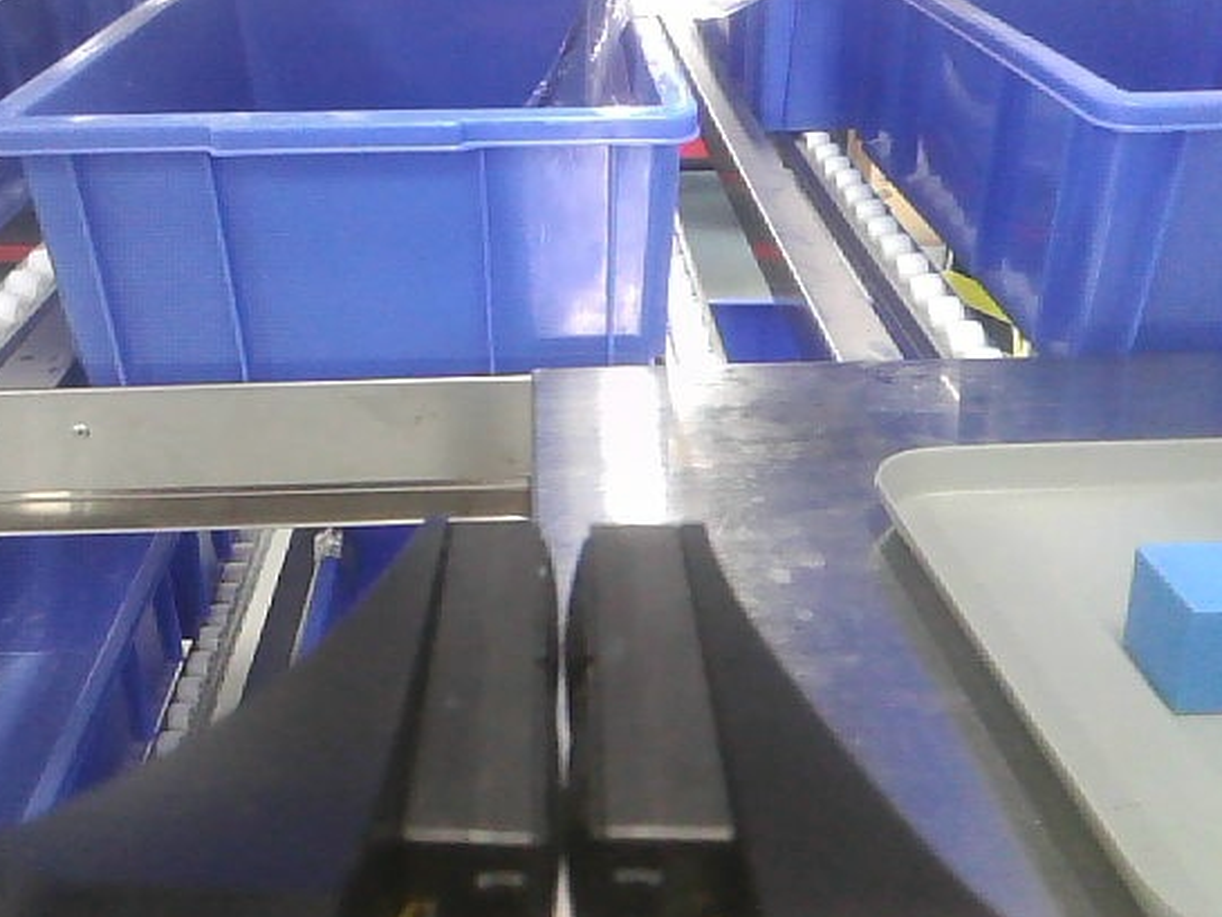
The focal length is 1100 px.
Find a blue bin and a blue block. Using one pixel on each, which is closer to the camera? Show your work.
Blue bin: pixel (350, 200), depth ≈ 55.4 cm
Blue block: pixel (1202, 597), depth ≈ 30.9 cm
Compare the depths: 30.9 < 55.4
Answer: blue block
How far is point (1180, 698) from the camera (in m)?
0.313
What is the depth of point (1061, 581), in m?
0.379
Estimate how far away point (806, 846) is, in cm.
6.9
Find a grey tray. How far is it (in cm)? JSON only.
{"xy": [1023, 532], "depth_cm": 40.8}
